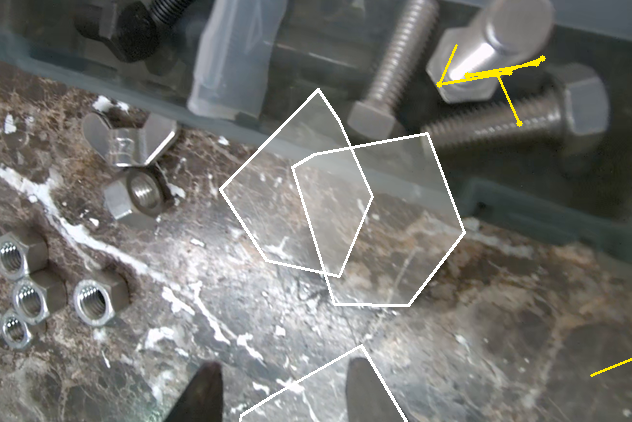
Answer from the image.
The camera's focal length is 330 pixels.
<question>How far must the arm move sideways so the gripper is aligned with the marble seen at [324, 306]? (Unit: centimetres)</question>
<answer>Right by 2.0 cm.</answer>
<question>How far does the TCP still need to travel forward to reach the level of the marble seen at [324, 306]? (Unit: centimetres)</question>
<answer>Around 5.0 cm.</answer>
